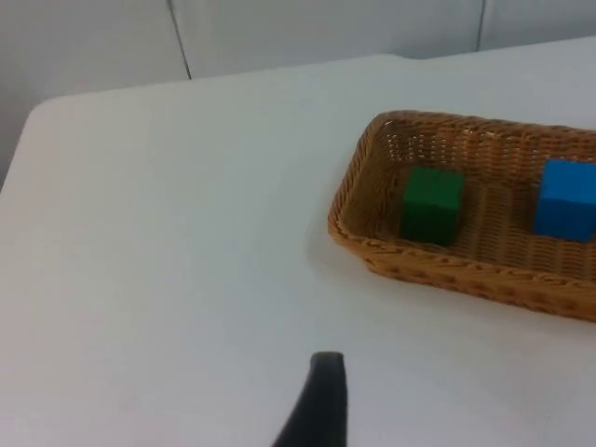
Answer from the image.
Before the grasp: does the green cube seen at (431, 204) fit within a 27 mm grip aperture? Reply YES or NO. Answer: NO
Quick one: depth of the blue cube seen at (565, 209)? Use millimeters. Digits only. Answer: 491
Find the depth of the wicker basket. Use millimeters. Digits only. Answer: 561
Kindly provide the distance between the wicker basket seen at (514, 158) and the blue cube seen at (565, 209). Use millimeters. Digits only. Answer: 90
